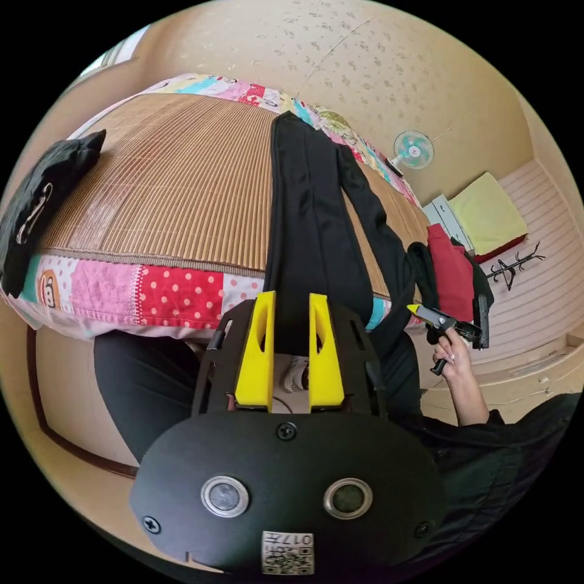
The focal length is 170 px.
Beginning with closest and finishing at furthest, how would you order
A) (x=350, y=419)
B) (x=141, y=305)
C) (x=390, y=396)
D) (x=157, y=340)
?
(x=350, y=419) → (x=141, y=305) → (x=157, y=340) → (x=390, y=396)

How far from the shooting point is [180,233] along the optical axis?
0.21m

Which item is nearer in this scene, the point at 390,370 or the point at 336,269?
the point at 336,269

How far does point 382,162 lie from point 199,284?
62.52 inches

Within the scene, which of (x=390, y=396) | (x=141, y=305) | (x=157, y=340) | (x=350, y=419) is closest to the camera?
(x=350, y=419)

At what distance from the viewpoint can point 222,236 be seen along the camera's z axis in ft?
0.80

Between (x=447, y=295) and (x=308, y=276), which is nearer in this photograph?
(x=308, y=276)

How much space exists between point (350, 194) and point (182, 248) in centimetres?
45.0

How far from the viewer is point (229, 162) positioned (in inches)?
11.64

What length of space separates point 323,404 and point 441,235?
28.05 inches

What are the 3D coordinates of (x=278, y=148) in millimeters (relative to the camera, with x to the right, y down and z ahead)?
(-43, -401, 355)

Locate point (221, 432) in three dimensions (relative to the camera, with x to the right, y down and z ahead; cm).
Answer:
(-2.4, 4.4, 4.4)

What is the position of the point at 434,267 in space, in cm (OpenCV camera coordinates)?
(49.6, -10.9, 48.3)

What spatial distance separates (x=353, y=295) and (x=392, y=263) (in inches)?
7.56

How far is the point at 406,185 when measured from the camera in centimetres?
110.8

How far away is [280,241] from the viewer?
27.4 centimetres

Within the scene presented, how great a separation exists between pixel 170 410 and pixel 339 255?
1.278ft

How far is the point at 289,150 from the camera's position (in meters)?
0.37

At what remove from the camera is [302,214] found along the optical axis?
0.32 metres

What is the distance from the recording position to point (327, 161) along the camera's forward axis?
15.32 inches

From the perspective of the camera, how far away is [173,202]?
0.719ft

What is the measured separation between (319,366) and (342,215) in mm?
376

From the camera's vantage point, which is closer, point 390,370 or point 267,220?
point 267,220
